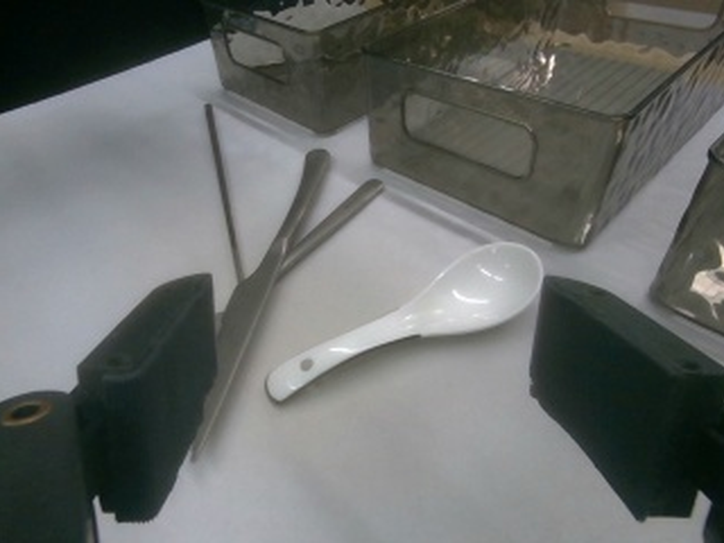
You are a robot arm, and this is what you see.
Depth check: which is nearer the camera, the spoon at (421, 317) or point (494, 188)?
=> The spoon at (421, 317).
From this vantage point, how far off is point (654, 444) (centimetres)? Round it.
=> 7 cm.
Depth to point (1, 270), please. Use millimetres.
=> 282 mm.
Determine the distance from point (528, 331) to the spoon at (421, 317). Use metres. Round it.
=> 0.05 m.
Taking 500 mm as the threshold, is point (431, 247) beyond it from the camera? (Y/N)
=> N.
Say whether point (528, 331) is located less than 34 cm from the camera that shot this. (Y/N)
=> Y.
